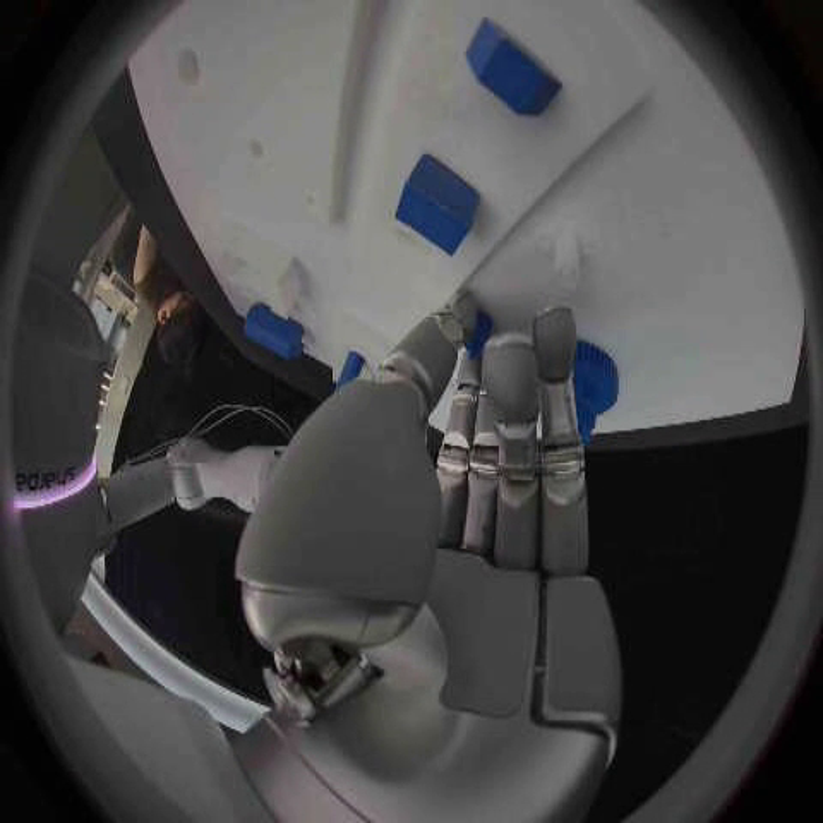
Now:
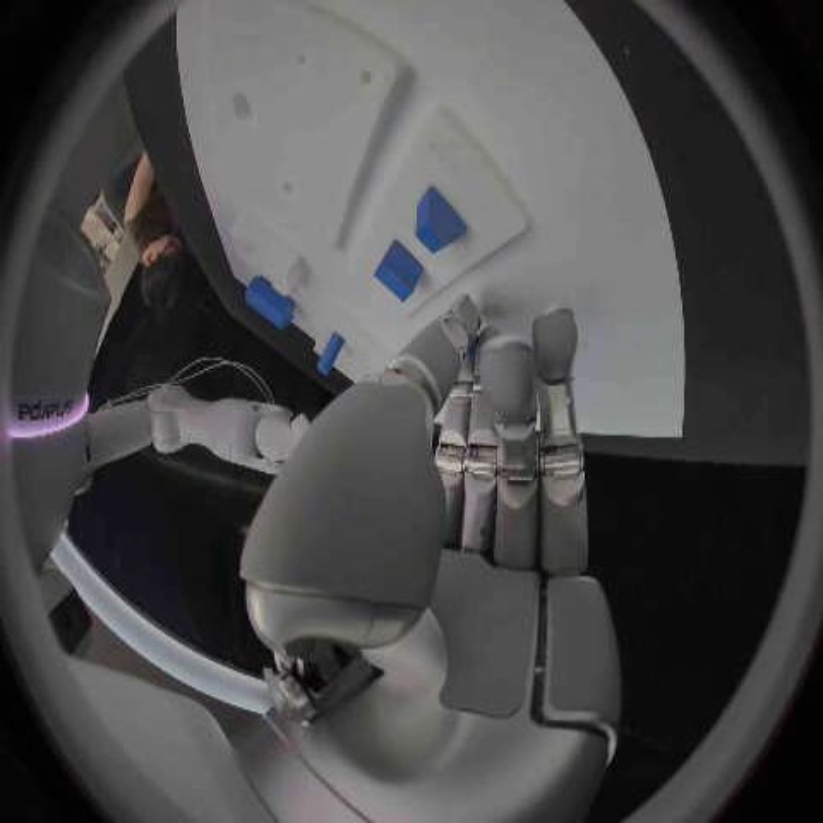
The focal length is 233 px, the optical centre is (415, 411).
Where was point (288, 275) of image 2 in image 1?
[282, 284]
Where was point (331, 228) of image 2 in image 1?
[323, 189]
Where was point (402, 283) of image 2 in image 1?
[445, 218]
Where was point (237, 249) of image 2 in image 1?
[223, 272]
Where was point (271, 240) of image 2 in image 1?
[257, 246]
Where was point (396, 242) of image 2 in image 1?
[425, 161]
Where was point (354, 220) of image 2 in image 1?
[353, 164]
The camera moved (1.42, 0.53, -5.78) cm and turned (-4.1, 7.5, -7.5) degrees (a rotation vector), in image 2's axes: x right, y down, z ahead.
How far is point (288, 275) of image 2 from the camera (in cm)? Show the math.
Match in image 1: (282, 284)
Lens distortion: too large to triangulate
Estimated depth ≈ 17.7 cm
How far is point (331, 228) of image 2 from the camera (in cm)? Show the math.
Match in image 1: (323, 189)
Lens distortion: too large to triangulate
Estimated depth ≈ 12.6 cm
